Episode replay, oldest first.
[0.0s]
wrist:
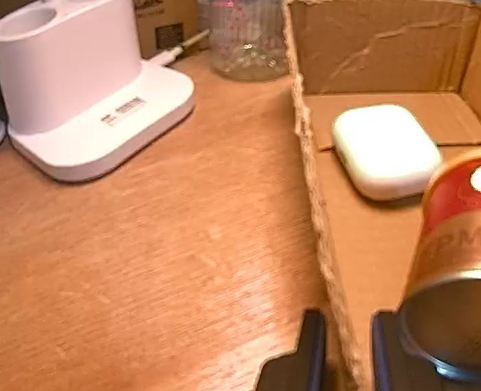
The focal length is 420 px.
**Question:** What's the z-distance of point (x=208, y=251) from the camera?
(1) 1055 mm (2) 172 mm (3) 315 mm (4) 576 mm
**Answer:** 2

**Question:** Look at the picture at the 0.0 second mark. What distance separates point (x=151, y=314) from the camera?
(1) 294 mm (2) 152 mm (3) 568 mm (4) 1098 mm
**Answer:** 2

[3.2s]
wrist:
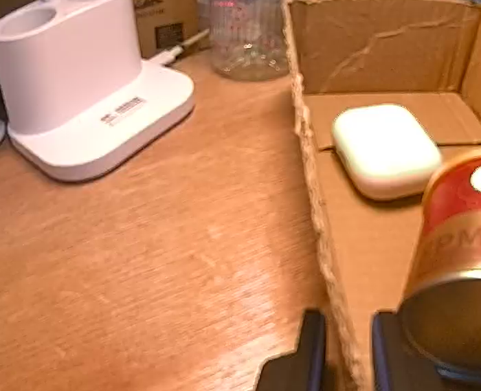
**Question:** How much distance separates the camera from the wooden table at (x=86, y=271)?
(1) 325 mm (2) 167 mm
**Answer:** 2

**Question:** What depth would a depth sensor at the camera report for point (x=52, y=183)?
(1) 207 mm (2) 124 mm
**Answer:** 1

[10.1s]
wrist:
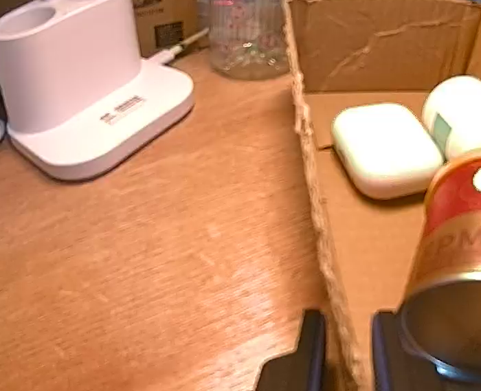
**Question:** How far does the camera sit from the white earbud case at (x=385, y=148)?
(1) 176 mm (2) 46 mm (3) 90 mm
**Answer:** 1

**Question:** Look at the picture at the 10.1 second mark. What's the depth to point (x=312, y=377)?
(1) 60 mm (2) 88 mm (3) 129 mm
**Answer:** 2

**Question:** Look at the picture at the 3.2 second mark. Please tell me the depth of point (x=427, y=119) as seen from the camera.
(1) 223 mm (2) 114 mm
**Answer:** 1

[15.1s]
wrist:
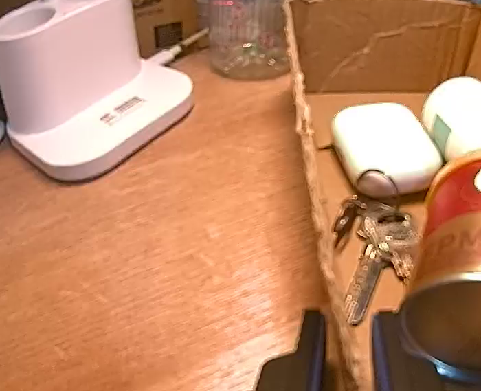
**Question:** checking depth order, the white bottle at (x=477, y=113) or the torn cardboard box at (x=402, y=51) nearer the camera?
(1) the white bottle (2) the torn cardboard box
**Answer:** 1

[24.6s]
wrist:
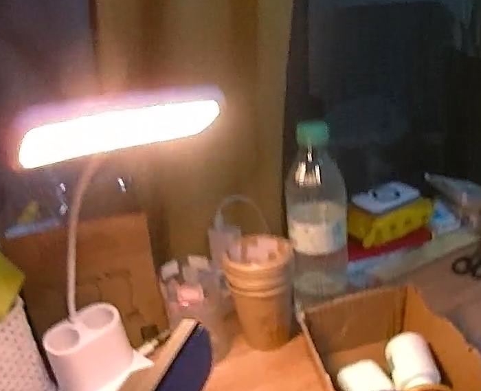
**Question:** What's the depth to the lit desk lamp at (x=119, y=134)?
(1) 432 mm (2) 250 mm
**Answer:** 2

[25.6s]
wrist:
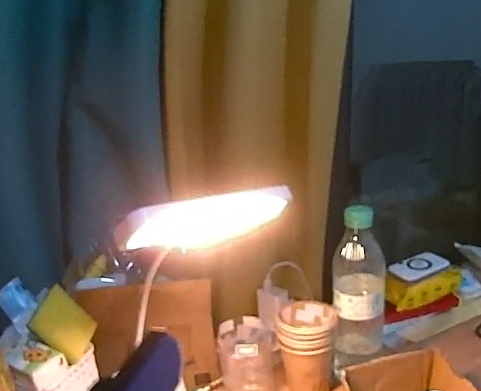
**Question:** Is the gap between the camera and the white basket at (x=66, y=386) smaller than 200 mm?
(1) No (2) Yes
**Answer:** 1

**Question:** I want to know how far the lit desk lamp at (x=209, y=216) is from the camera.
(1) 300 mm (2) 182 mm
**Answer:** 1

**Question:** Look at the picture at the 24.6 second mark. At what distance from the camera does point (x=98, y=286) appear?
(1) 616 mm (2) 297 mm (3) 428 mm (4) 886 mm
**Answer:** 3

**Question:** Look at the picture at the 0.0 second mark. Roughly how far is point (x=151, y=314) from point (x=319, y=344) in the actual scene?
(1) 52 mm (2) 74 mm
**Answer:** 2

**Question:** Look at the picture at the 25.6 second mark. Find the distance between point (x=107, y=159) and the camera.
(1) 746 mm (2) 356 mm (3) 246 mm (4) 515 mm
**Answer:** 4

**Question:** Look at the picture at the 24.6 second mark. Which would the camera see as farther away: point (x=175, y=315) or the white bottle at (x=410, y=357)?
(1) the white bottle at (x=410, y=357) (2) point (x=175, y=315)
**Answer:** 2

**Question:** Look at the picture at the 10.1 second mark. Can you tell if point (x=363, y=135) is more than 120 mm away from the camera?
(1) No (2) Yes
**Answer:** 2

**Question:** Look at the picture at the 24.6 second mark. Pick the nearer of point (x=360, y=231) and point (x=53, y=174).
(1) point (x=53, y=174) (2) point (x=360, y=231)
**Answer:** 1

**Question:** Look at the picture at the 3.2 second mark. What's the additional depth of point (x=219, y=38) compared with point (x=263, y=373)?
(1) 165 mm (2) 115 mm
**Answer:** 1

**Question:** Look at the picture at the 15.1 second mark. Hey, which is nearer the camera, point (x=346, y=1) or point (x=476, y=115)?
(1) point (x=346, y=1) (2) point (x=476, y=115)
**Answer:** 2

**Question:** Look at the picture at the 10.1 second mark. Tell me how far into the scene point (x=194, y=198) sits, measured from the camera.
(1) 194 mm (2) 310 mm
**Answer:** 1

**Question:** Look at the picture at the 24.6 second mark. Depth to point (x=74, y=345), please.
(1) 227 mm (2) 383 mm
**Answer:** 2

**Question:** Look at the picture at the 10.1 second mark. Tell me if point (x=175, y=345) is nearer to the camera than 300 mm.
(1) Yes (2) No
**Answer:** 1

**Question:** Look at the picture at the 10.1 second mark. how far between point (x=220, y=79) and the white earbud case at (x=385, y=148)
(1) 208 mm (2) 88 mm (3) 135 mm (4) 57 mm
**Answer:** 3

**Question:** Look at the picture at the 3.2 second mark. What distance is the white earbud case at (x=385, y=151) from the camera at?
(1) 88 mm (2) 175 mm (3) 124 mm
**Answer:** 2

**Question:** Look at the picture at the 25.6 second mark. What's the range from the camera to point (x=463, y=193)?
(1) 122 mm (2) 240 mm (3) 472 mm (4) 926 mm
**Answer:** 4

